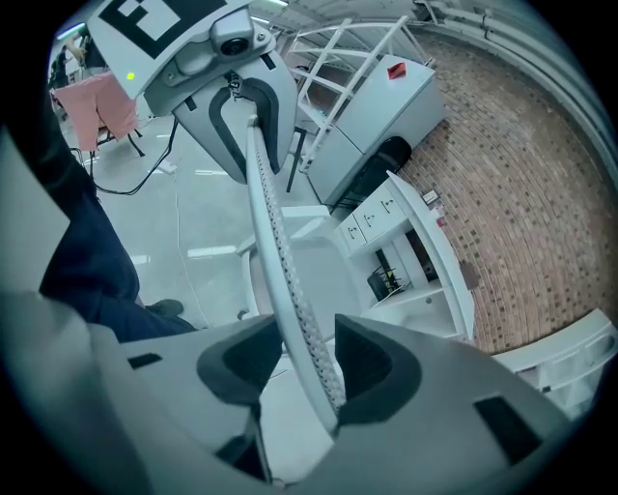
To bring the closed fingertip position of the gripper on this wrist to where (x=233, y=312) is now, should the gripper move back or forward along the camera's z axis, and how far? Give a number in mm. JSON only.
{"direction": "forward", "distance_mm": 596}

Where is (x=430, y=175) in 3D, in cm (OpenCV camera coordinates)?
(112.4, -65.0, 102.4)

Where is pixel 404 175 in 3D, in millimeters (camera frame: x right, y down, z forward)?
(978, -719, 1235)

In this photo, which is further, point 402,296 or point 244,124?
point 244,124

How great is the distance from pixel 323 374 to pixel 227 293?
83.1 centimetres

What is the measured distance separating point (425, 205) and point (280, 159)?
1.437m

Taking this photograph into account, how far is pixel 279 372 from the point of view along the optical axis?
2.110ft

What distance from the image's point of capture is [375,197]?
1021 millimetres

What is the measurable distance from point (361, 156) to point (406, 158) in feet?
1.601

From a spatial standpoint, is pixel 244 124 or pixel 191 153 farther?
pixel 244 124

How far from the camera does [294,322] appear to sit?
8.3 centimetres

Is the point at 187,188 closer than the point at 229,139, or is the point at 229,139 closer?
the point at 229,139

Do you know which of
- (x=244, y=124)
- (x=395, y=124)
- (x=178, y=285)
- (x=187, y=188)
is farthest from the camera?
(x=244, y=124)

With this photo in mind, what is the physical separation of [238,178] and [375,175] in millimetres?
1374

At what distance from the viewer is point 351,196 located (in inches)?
52.82

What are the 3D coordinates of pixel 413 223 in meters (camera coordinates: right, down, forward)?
(0.684, -0.145, 0.813)

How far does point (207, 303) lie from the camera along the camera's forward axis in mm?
661

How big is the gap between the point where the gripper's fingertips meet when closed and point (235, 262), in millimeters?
851

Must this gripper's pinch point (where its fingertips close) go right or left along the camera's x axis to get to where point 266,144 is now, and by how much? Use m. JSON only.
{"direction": "left", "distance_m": 0.033}

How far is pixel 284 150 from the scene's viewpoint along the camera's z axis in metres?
0.127

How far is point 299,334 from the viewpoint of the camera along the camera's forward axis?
8.1cm

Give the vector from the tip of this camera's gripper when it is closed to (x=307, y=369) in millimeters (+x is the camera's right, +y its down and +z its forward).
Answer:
(7, 22, -34)

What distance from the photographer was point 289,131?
0.116 metres

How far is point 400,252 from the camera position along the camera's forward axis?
1.271 m

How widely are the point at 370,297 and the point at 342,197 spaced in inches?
38.03

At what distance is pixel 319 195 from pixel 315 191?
0.395 feet

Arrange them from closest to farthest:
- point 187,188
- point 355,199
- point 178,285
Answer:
point 178,285, point 187,188, point 355,199
